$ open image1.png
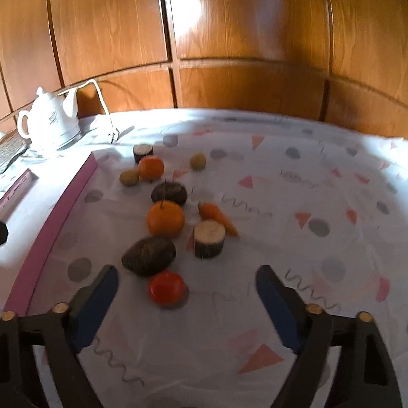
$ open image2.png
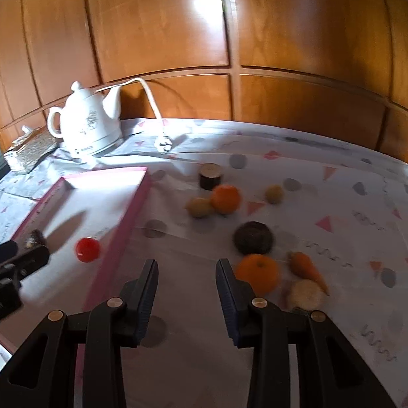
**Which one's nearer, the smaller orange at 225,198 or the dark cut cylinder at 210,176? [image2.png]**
the smaller orange

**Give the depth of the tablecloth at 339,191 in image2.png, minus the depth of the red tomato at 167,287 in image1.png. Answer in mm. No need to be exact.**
108 mm

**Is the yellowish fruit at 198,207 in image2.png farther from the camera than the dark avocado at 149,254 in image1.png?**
yes

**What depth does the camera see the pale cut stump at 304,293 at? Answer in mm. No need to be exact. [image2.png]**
about 144 mm

